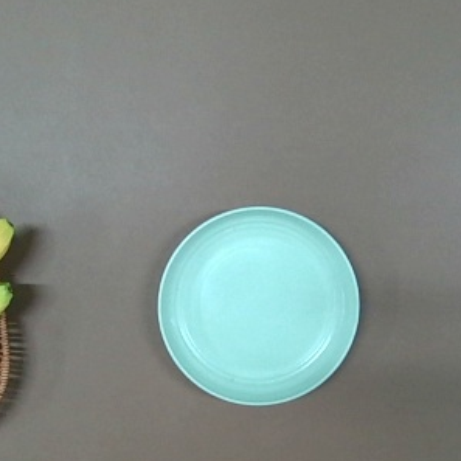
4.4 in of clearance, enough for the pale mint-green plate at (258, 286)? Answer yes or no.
No.
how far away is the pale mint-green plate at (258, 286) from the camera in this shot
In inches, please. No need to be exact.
24 in.
